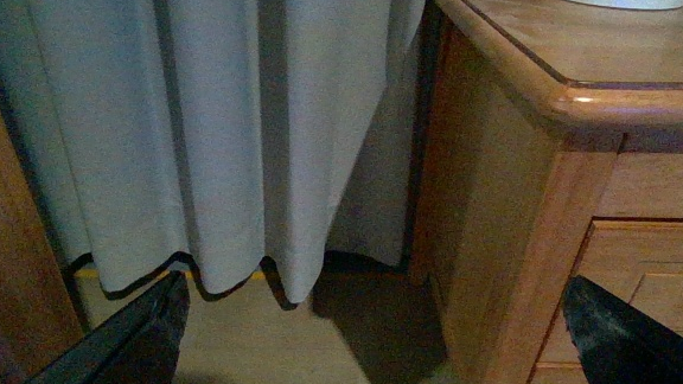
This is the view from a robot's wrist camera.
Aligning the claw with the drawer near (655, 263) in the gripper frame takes 22 cm right and 14 cm down.
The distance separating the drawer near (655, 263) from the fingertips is 32 cm.
